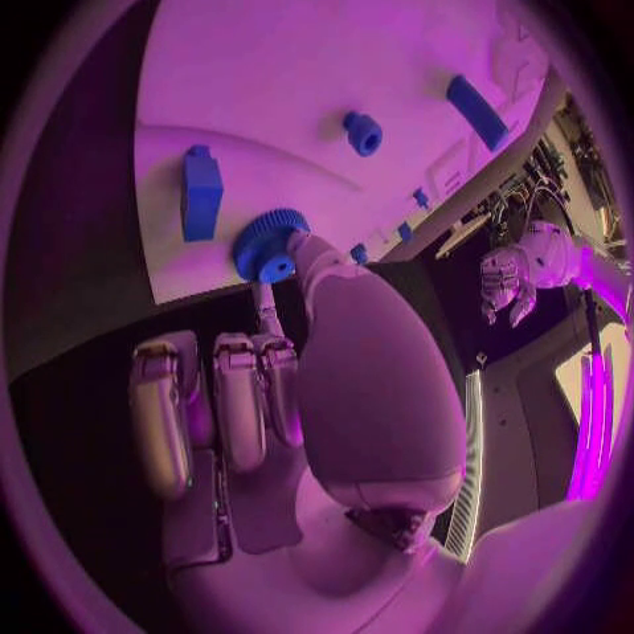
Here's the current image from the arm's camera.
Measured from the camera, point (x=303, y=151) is 6.5 cm away.
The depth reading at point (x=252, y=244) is 10.3 cm.
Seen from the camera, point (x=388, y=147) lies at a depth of 8.8 cm.
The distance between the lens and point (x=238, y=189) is 7.7 cm.
